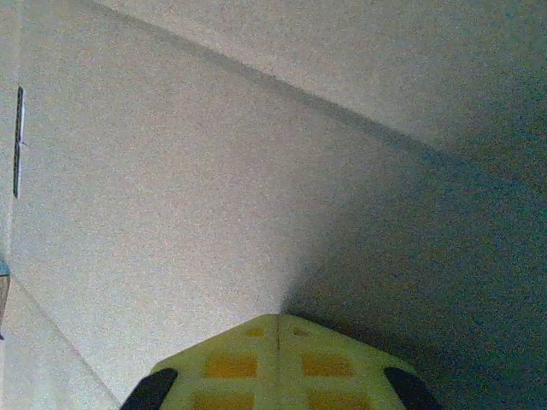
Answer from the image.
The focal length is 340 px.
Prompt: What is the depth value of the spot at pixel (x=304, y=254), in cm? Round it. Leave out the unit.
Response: 9

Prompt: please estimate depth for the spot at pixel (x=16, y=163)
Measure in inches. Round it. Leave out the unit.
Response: 7

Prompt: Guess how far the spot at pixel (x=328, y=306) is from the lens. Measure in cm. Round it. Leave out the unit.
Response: 9

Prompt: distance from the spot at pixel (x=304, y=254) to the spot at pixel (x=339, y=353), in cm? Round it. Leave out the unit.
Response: 3

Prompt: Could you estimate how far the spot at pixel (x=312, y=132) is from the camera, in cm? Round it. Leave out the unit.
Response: 8

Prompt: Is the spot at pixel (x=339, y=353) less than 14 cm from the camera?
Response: yep

